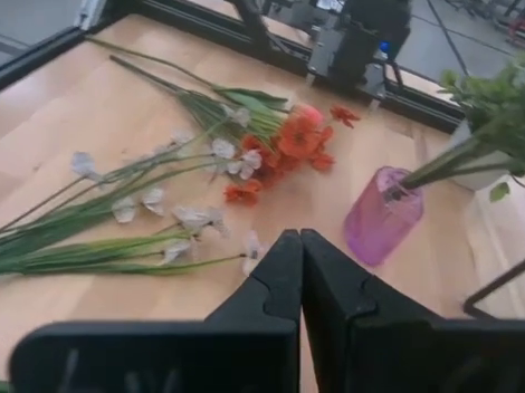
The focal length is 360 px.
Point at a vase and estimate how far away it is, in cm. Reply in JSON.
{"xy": [381, 219], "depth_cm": 29.9}
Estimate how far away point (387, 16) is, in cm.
48.6
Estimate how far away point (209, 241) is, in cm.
30.5
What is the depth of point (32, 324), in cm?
22.3
